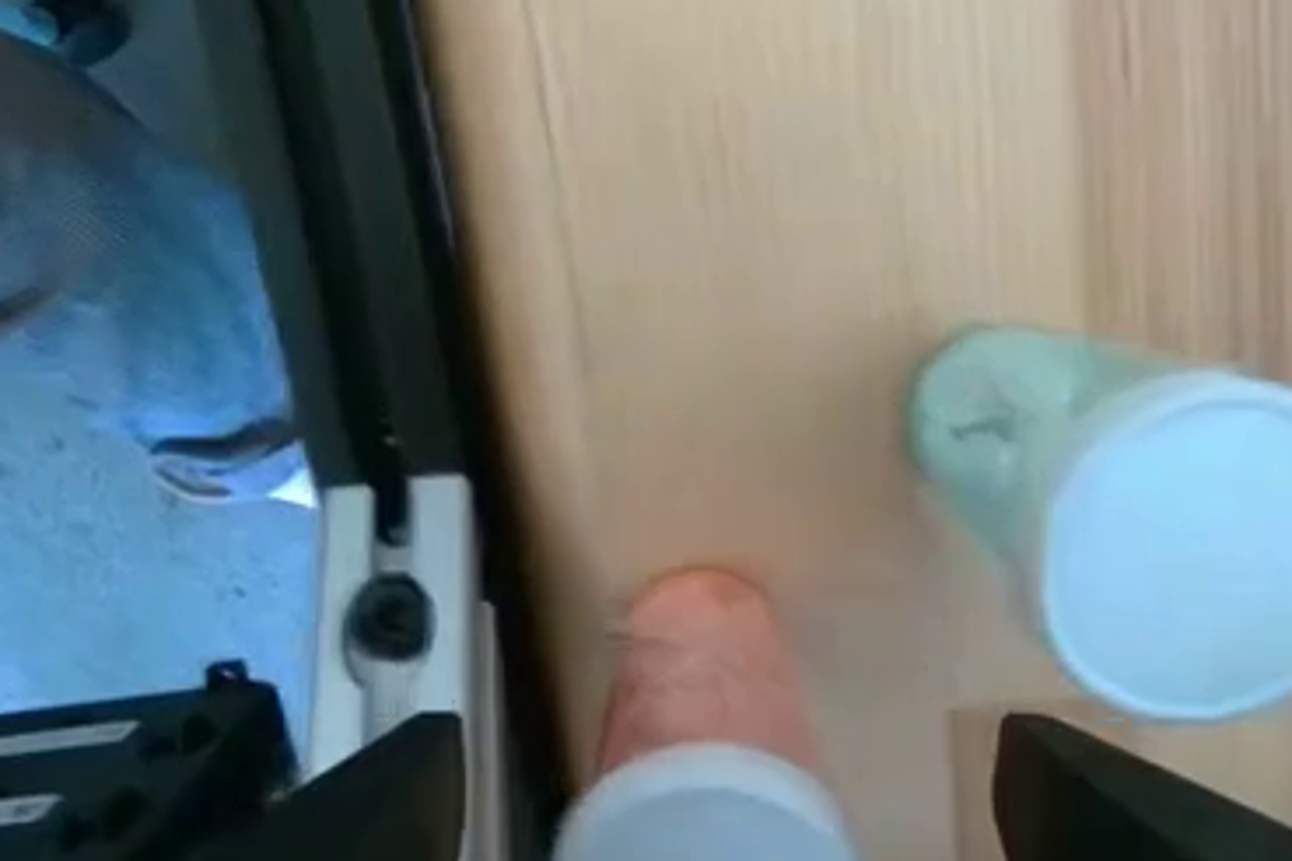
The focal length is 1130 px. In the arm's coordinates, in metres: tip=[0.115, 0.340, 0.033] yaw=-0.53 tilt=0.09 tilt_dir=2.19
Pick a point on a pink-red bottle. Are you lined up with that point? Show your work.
Pink-red bottle: at (702, 806)
Spot straight below the gripper: (751, 740)
Error right in the image: about -0.004 m
Error up in the image: about 0.001 m
Image right, in the arm's axes = (cos(yaw), sin(yaw)) = (cos(-0.53), sin(-0.53)) = (0.863, -0.506)
Image up, in the arm's axes = (-sin(yaw), cos(yaw)) = (0.506, 0.863)
Move = error right * image right + error up * image up = -0.004 * (0.863, -0.506) + 0.001 * (0.506, 0.863) = (-0.003, 0.003) m
Target = tip + move = (0.115, 0.340) + (-0.003, 0.003) = (0.112, 0.343) m
Length of the move = sqrt((-0.003)^2 + 0.003^2) = 0.004 m
Lined up (within 0.02 m)? 0.004 < 0.02, so yes
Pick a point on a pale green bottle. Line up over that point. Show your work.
Pale green bottle: at (1157, 509)
Spot straight below the gripper: (751, 740)
Error right in the image: about 0.028 m
Error up in the image: about 0.030 m
Image right, in the arm's axes = (cos(yaw), sin(yaw)) = (cos(-0.53), sin(-0.53)) = (0.863, -0.506)
Image up, in the arm's axes = (-sin(yaw), cos(yaw)) = (0.506, 0.863)
Move = error right * image right + error up * image up = 0.028 * (0.863, -0.506) + 0.030 * (0.506, 0.863) = (0.039, 0.012) m
Target = tip + move = (0.115, 0.340) + (0.039, 0.012) = (0.154, 0.352) m
Length of the move = sqrt(0.039^2 + 0.012^2) = 0.041 m
Lined up before the move (within 0.02 m)? 0.041 >= 0.02, so no
